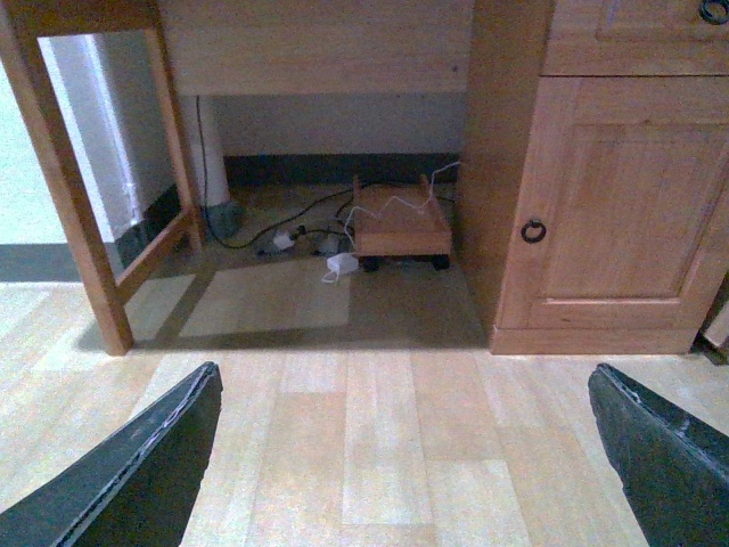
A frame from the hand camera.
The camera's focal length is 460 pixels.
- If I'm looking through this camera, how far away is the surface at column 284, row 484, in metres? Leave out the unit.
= 0.688
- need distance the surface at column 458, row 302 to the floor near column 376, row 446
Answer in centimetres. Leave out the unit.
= 46.6
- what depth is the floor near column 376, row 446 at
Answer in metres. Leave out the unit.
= 0.748
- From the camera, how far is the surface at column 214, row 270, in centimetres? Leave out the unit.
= 124.5
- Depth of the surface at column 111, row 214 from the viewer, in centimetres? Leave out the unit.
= 107.2
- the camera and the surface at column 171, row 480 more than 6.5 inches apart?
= no
